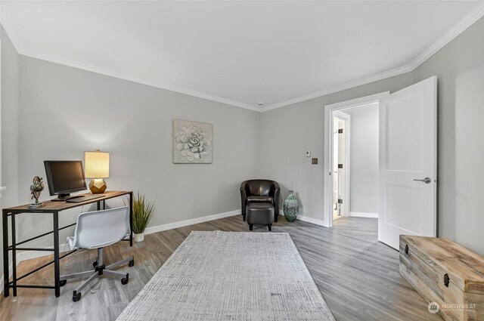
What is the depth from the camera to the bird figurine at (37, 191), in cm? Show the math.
Edges: (37, 175), (35, 208)
Physical size parallel to the image plane ≈ 30.6 cm
Size in pixels = √((37 - 35)² + (208 - 175)²) = 33 px
Focal length ≈ 200 px
Distance = focal length · physical size / size in pixels = 200 · 30.6 / 33 = 185.5 cm
